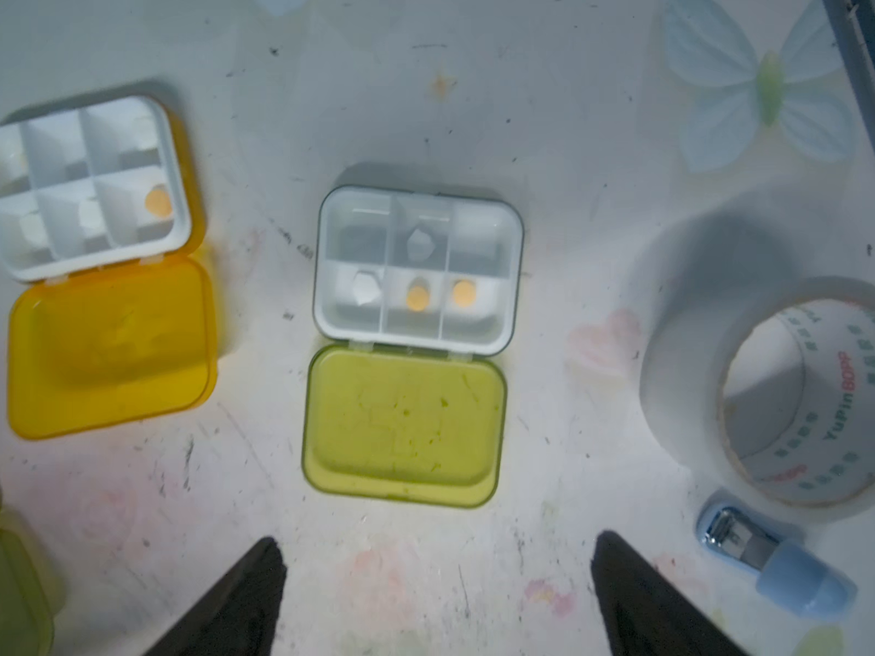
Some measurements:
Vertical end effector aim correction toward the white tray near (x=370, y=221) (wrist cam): up
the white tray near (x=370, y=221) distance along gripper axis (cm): 12.1
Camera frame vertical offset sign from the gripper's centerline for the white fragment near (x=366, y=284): up
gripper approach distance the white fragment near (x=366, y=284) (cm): 10.8
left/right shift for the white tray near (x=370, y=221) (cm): left by 2.9
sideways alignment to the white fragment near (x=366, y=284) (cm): left by 3.1
